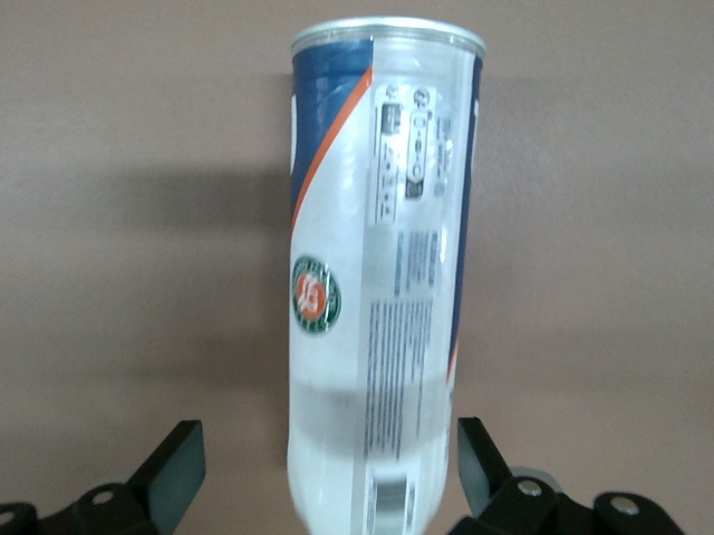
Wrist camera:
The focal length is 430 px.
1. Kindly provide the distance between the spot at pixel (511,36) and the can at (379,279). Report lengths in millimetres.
144 mm
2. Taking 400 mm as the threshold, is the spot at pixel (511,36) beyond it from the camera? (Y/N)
N
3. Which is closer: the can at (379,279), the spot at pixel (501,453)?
the can at (379,279)
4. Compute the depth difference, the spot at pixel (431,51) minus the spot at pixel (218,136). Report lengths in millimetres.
-78 mm
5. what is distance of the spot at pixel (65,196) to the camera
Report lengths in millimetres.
224 mm
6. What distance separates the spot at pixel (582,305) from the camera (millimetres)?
234 mm
